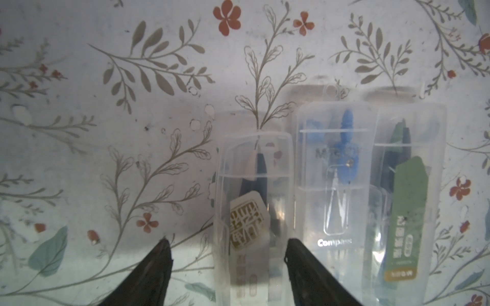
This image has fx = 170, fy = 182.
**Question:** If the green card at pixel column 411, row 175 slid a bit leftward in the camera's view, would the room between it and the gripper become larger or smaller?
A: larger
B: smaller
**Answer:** B

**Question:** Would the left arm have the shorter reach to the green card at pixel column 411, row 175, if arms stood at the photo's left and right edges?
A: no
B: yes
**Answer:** A

